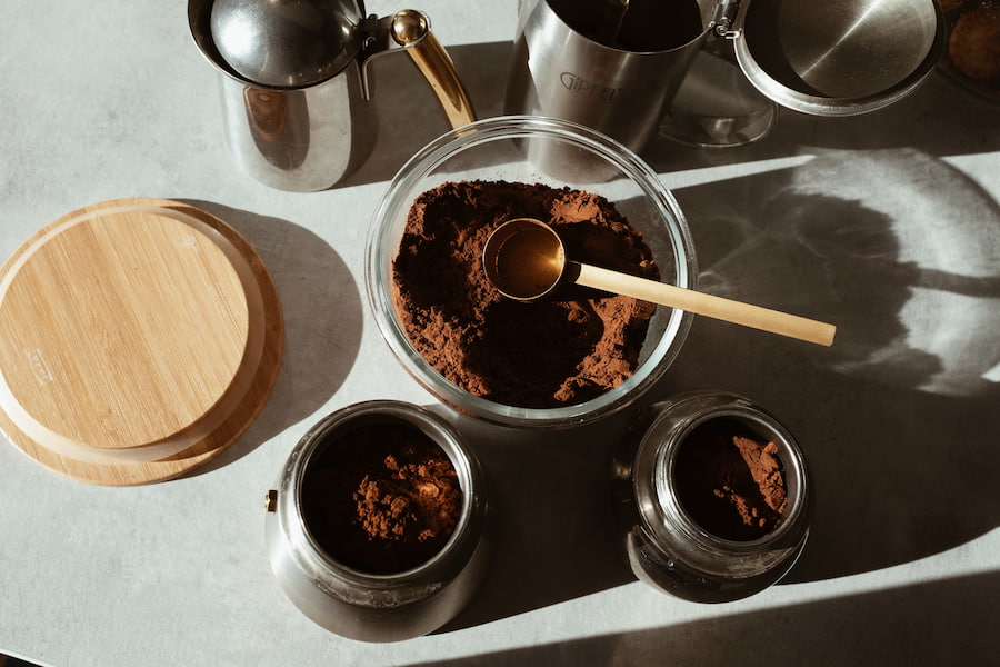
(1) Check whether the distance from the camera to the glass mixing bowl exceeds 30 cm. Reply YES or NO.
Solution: YES
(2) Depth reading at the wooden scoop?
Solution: 47 cm
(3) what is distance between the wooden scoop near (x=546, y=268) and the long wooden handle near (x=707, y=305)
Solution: 7 cm
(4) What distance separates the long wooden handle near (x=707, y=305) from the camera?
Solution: 45 cm
